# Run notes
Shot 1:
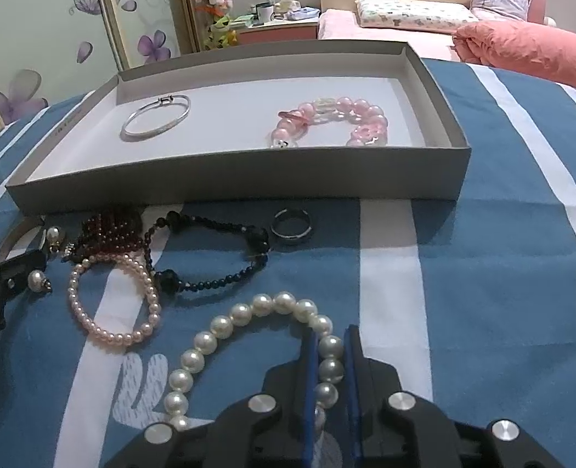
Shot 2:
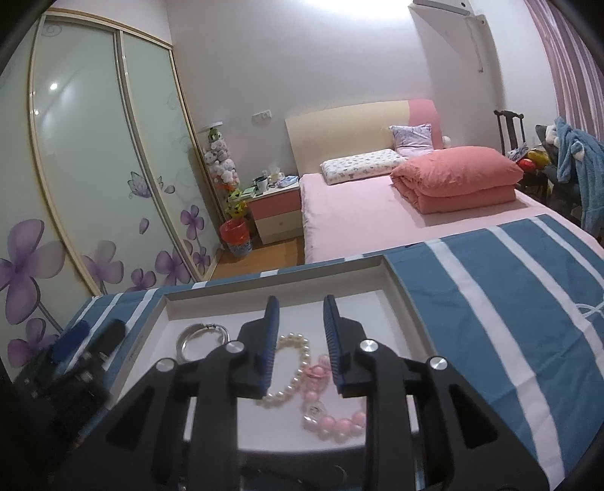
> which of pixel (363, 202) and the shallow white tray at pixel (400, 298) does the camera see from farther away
Pixel (363, 202).
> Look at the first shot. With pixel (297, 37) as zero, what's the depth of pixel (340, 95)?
Around -1419 millimetres.
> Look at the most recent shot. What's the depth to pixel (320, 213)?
Around 1296 millimetres.
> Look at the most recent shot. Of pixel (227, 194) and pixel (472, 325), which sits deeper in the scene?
Pixel (227, 194).
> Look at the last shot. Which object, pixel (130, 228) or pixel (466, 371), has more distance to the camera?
Pixel (130, 228).
